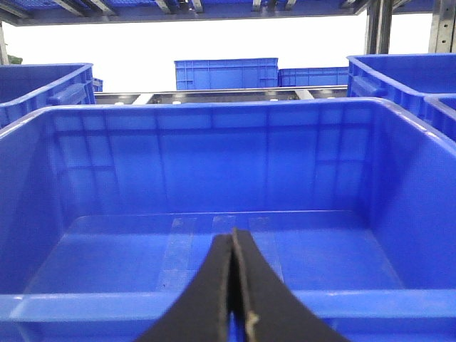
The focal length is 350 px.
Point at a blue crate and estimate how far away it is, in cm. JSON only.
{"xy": [255, 73], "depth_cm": 130.6}
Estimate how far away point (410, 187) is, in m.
0.34
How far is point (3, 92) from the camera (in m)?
0.73
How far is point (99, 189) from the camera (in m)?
0.47
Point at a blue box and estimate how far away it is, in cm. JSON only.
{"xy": [117, 194], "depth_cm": 46.9}
